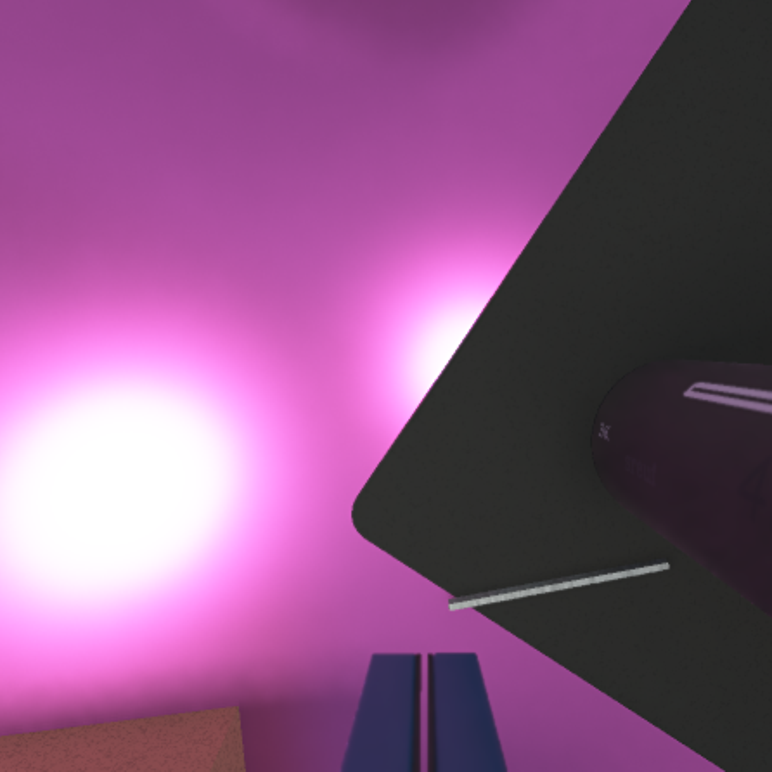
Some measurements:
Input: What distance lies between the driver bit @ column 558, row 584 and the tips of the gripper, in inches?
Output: 4.0 inches
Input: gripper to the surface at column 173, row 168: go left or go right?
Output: left
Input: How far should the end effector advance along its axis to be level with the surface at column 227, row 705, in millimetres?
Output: 89 millimetres
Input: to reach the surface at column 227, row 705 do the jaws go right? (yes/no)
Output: no
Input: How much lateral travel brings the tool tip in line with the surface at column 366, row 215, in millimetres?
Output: left 19 millimetres
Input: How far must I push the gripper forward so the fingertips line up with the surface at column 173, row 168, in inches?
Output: 3.6 inches
